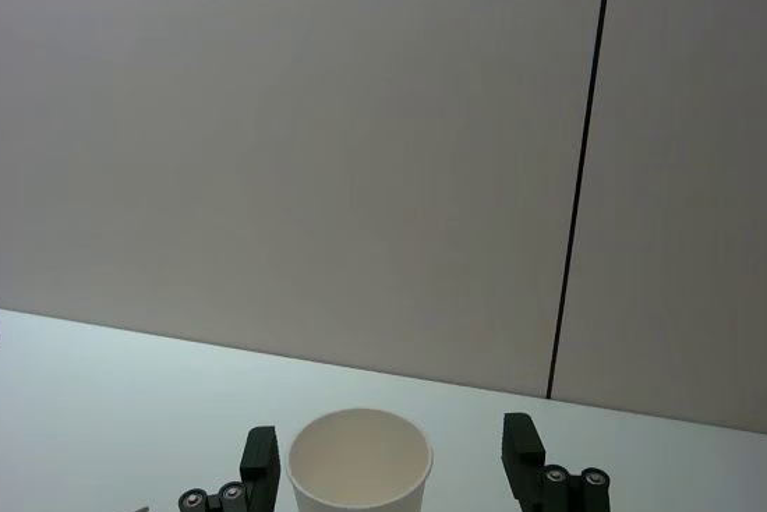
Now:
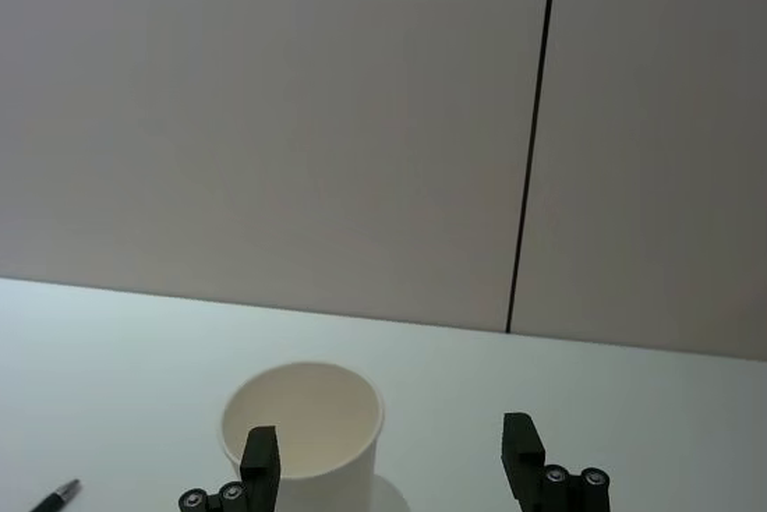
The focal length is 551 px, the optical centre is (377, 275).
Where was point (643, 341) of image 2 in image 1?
[684, 413]
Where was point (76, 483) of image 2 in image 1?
[145, 510]
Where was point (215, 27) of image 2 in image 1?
[295, 113]
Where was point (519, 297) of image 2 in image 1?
[561, 364]
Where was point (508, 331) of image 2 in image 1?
[549, 397]
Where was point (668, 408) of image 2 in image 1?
[708, 481]
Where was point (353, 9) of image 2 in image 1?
[416, 101]
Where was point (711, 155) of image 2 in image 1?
[745, 238]
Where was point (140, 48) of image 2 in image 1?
[229, 128]
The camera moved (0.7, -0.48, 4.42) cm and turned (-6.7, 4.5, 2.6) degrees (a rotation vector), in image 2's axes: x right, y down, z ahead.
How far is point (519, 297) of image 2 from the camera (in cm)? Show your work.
In image 1: (561, 364)
Lens distortion: small
With the camera's turn undone = (561, 364) rotated by (6.7, -4.5, -2.6) degrees = (515, 290)
Parallax in y = 290 - 297 = -7 px, too small to triangulate
Depth ≈ 52.1 cm
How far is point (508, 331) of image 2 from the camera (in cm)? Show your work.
In image 1: (549, 397)
Lens distortion: small
With the camera's turn undone = (549, 397) rotated by (6.7, -4.5, -2.6) degrees = (504, 322)
Parallax in y = 322 - 331 = -9 px, too small to triangulate
Depth ≈ 54.4 cm
